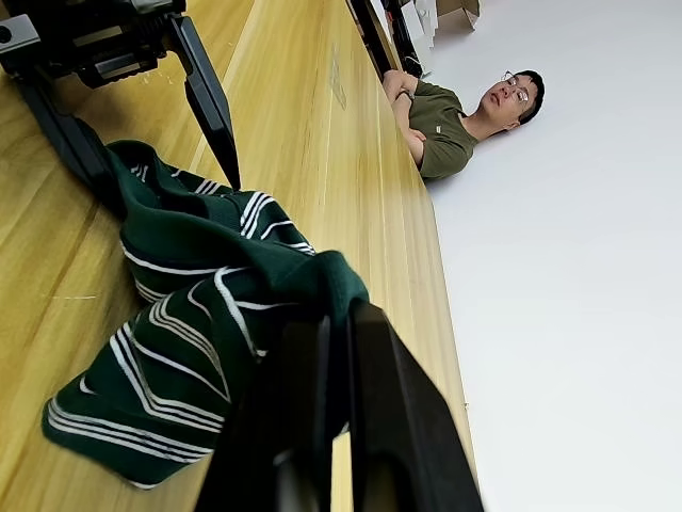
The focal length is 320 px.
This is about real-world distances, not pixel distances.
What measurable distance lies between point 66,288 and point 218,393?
97 millimetres

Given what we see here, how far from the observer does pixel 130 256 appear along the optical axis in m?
0.14

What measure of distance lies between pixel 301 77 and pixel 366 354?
0.46 meters

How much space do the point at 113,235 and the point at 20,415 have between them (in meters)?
0.09

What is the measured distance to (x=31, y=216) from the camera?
0.485 ft

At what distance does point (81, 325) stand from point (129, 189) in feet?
0.23

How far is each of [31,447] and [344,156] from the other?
0.47m

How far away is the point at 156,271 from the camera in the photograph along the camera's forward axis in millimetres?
141

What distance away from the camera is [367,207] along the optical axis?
53.1cm

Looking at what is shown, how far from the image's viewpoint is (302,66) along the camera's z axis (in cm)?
44.0

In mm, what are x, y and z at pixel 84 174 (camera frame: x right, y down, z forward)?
(-130, -52, 164)

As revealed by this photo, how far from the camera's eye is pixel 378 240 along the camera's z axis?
21.22 inches

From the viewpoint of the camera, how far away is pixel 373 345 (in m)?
0.07

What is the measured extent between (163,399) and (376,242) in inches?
16.95

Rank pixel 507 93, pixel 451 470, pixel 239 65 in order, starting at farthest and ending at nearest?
pixel 507 93, pixel 239 65, pixel 451 470

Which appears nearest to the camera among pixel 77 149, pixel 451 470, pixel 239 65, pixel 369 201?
pixel 451 470

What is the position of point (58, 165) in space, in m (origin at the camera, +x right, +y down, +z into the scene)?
(-0.143, -0.057, 0.163)

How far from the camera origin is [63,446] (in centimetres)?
13.8

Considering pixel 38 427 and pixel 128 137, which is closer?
pixel 38 427

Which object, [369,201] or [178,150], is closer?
[178,150]

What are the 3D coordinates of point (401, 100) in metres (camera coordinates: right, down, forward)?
(0.212, -0.623, 1.141)

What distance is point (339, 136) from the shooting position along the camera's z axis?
1.635 ft

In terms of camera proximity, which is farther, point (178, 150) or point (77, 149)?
point (178, 150)
